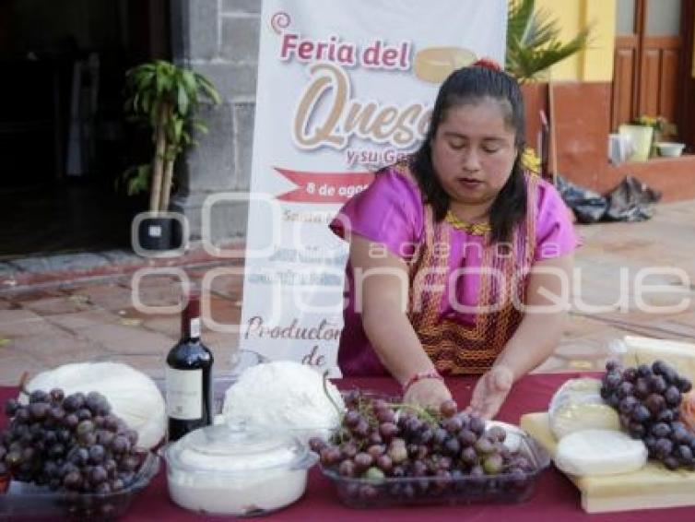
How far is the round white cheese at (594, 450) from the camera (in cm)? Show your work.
Endpoints: (553, 454), (647, 454)
Real size: about 15.0 cm
Size in pixels = 647 - 553 = 94 px
Focal length: about 1690 px
Depth = focal length * real size / size in pixels = 1690 * 15.0 / 94 = 269.7 cm
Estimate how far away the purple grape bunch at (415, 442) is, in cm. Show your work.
Endpoints: (310, 441), (532, 486)
Real size: about 35.3 cm
Size in pixels = sqrt((532 - 310)^2 + (486 - 441)^2) = 227 px
Depth = focal length * real size / size in pixels = 1690 * 35.3 / 227 = 262.8 cm
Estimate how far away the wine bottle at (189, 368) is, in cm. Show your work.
Endpoints: (190, 297), (190, 432)
Real size: about 22.3 cm
Size in pixels = 432 - 297 = 135 px
Depth = focal length * real size / size in pixels = 1690 * 22.3 / 135 = 279.2 cm
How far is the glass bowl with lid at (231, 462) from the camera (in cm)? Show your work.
Endpoints: (164, 459), (316, 459)
Real size: about 23.3 cm
Size in pixels = 316 - 164 = 152 px
Depth = focal length * real size / size in pixels = 1690 * 23.3 / 152 = 259.1 cm
